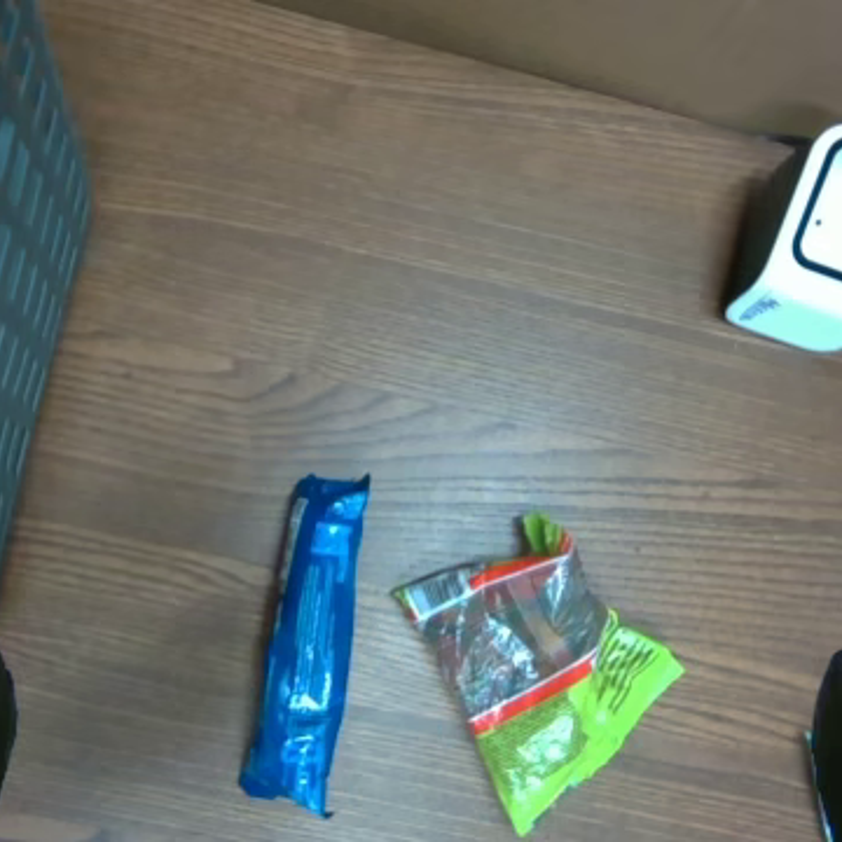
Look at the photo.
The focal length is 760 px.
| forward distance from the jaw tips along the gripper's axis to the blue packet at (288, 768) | 0.217 m |
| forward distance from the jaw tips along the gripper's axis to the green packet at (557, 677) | 0.257 m |
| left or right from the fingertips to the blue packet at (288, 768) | Left |
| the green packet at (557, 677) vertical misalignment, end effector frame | 0.252 m down |
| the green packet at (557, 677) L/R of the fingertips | Right |
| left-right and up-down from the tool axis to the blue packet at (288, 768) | 0.062 m left, then 0.279 m down |
